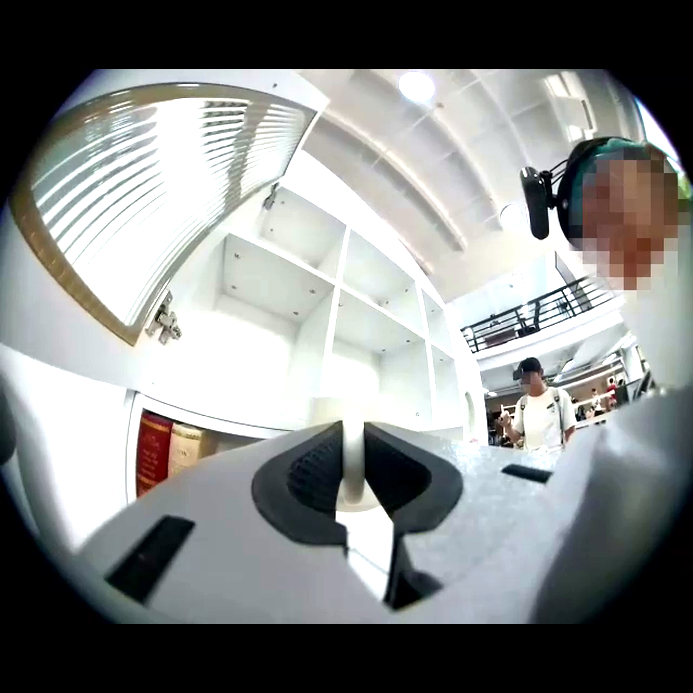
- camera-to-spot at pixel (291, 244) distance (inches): 23
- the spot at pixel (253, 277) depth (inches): 14
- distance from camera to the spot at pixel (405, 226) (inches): 150
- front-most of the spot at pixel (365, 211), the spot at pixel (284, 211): spot at pixel (284, 211)
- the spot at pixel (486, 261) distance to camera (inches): 141
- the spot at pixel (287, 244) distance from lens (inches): 23
